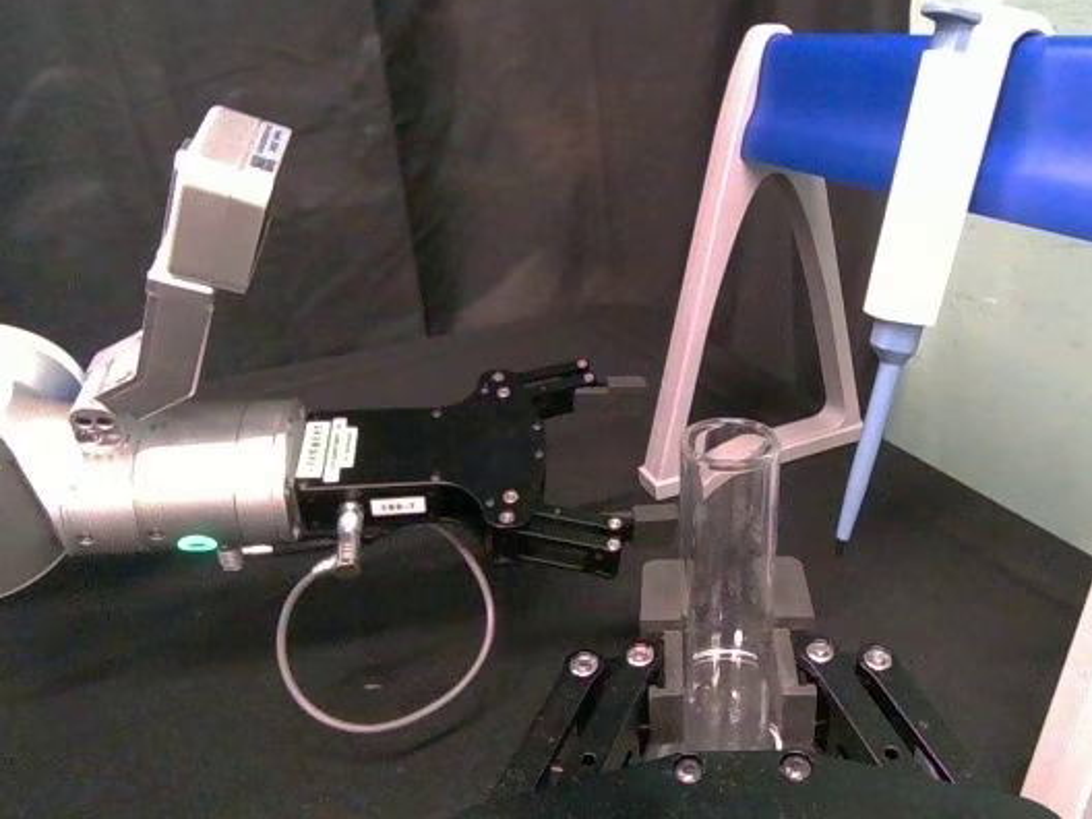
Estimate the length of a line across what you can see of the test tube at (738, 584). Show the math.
Real size ≈ 1.4 cm
Endpoints: (687, 584), (770, 584)
Apparent size = 770 - 687 = 83 px
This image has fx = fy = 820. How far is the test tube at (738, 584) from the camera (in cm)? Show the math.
Depth = focal length × real size / apparent size = 820 × 1.4 / 83 = 13.8 cm
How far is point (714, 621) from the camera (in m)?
0.143
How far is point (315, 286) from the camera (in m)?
0.713
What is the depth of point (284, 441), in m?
0.312
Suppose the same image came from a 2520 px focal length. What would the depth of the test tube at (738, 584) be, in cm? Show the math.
Depth = focal length × real size / apparent size = 2520 × 1.4 / 83 = 42.5 cm
